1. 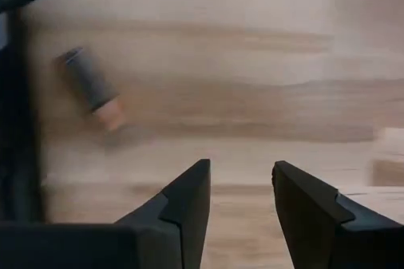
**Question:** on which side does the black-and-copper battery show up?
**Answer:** Left

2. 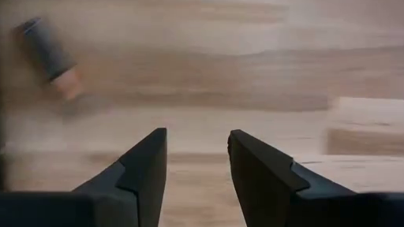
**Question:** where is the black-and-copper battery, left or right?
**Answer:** Left

